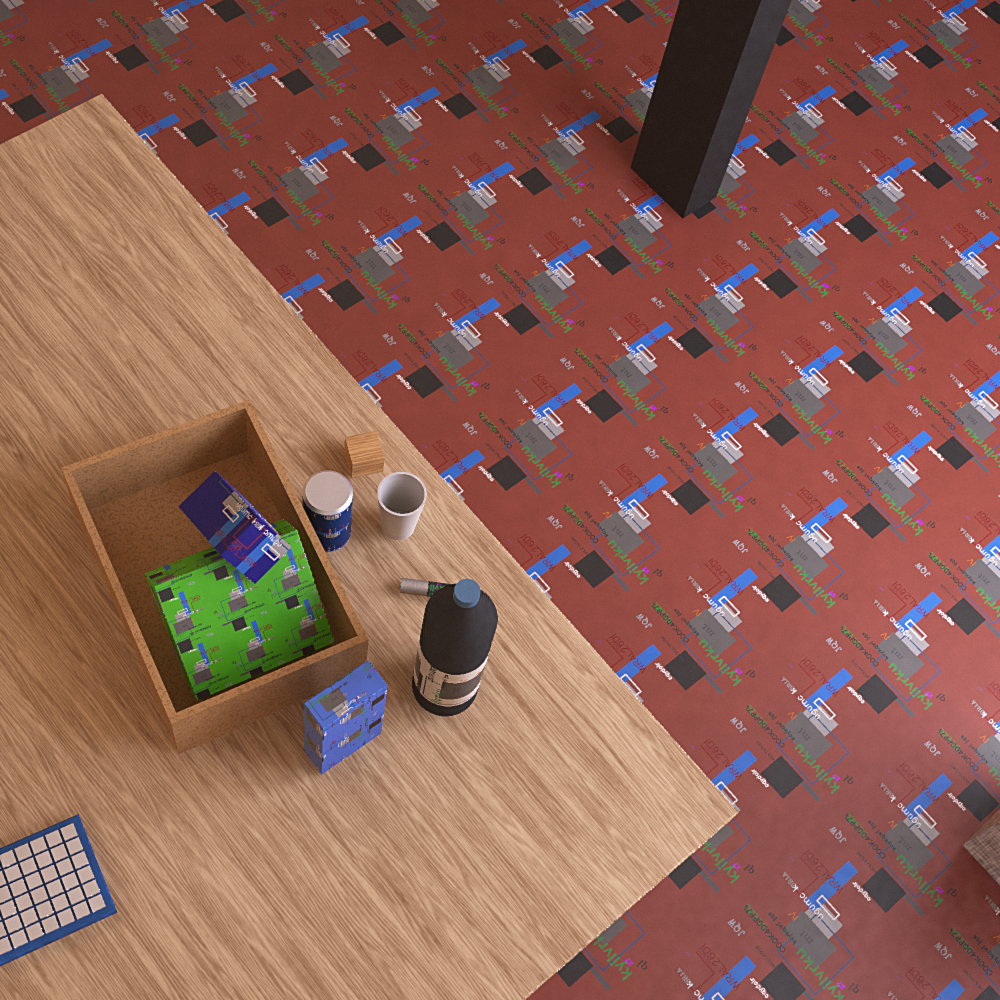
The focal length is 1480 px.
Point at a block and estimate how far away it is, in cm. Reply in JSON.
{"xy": [364, 454], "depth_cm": 206.1}
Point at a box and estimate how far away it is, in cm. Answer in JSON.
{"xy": [234, 527], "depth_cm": 182.0}
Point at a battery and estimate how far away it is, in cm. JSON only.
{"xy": [420, 587], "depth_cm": 200.3}
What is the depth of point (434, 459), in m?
2.82
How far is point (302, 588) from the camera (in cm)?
188.8
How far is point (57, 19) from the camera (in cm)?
320.8
